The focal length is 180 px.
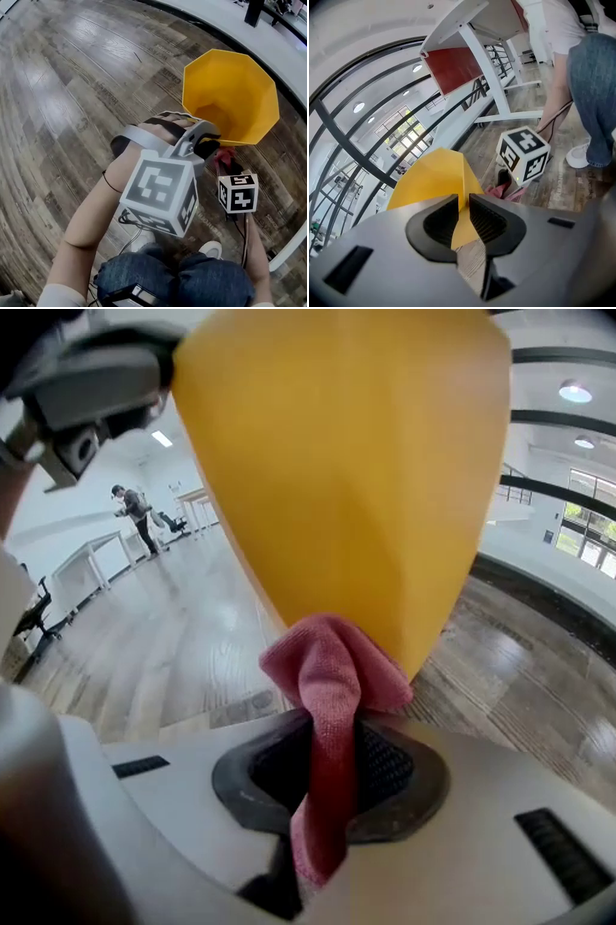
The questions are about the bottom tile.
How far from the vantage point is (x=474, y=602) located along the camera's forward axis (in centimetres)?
26.3

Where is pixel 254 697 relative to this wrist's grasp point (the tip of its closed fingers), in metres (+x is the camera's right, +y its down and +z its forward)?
(-0.083, 0.057, 0.131)

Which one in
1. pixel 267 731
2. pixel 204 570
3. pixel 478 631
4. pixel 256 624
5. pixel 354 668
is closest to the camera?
pixel 267 731

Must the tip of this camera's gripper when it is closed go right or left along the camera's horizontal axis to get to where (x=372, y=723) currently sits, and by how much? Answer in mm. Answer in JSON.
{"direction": "right", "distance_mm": 21}

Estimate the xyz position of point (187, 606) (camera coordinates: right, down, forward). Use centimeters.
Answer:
(-38.3, -3.3, 54.1)

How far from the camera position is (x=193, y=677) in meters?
0.292

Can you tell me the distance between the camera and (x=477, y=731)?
12.1 cm

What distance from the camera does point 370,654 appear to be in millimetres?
97

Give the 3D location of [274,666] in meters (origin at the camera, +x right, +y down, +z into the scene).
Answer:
(-0.020, 0.028, 0.105)

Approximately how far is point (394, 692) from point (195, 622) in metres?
0.491

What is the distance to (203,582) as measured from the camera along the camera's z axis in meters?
0.694

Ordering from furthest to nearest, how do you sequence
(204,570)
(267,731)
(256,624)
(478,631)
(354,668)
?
(204,570) → (256,624) → (478,631) → (354,668) → (267,731)

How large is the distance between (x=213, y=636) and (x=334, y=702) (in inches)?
14.26

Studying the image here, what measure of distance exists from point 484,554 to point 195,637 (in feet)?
2.246

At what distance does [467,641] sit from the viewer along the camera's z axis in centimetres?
20.8

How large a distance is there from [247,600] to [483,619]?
519mm

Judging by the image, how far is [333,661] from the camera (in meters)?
0.094

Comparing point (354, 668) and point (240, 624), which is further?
point (240, 624)

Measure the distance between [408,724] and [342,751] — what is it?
3.4 cm

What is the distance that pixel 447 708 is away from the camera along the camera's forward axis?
153mm

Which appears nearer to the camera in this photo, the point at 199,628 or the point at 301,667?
the point at 301,667

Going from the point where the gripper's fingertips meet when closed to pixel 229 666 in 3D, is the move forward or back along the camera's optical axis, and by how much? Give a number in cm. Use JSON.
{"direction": "forward", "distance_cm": 19.1}

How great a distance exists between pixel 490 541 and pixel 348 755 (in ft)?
1.643

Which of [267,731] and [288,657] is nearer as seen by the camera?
[267,731]

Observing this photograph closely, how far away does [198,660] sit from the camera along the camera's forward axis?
1.064 ft

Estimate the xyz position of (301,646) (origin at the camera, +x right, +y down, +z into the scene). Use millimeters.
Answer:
(-4, 16, 99)

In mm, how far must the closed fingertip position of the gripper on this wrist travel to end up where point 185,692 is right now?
278
